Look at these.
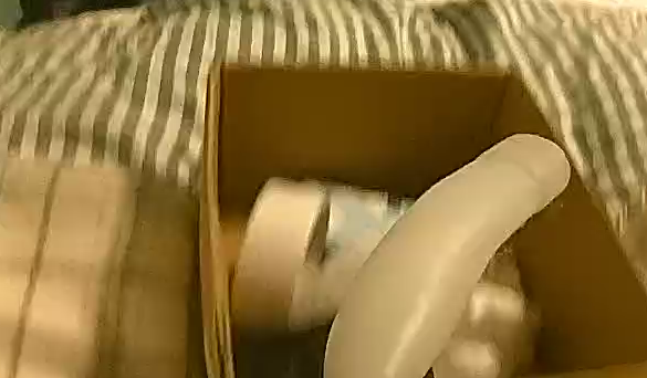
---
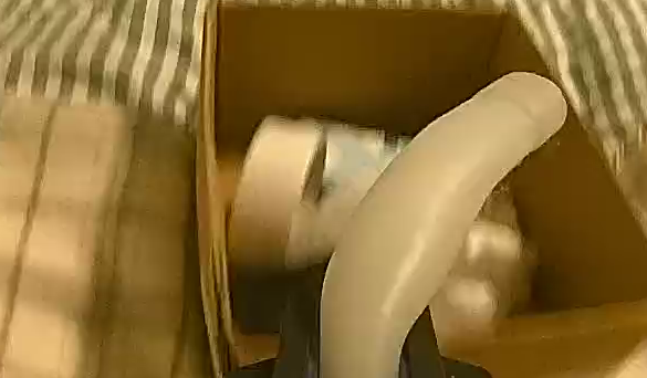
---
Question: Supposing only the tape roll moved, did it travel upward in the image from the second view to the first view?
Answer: No

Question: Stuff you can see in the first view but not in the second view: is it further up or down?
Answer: Up

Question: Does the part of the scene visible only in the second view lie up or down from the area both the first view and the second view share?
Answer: Down

